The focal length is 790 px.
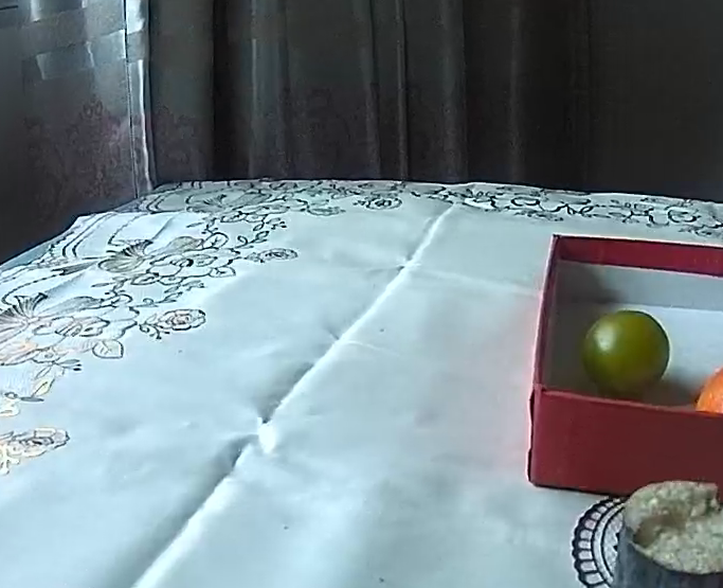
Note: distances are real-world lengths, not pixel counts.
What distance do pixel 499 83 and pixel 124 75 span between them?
0.661 metres

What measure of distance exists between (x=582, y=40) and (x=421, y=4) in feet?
1.441

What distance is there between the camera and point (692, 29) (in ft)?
3.778

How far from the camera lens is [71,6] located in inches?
28.70

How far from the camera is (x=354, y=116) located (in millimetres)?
909

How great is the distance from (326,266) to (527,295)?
0.123m

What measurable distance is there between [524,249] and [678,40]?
0.900 meters

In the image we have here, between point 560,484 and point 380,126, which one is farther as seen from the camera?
point 380,126

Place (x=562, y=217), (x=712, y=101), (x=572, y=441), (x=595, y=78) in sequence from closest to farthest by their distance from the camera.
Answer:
(x=572, y=441) → (x=562, y=217) → (x=712, y=101) → (x=595, y=78)

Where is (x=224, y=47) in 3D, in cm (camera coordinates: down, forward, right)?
(-25.2, 76.5, -13.6)

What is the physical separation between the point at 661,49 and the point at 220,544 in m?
1.210

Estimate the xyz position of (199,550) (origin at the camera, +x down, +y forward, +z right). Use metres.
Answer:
(0.074, 0.219, -0.048)

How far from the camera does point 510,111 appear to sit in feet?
3.996

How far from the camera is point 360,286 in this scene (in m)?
0.430

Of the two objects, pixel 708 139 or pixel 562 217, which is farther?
pixel 708 139

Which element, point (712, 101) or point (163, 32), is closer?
point (163, 32)

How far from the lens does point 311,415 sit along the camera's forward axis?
11.47 inches

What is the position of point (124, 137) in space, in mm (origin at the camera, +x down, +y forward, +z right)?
(-157, 736, -228)

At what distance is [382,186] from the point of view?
2.162 feet

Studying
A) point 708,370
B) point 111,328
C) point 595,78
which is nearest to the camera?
point 708,370

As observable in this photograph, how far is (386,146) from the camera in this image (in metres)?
0.960

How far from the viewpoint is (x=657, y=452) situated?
0.225 m

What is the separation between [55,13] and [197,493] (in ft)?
2.153
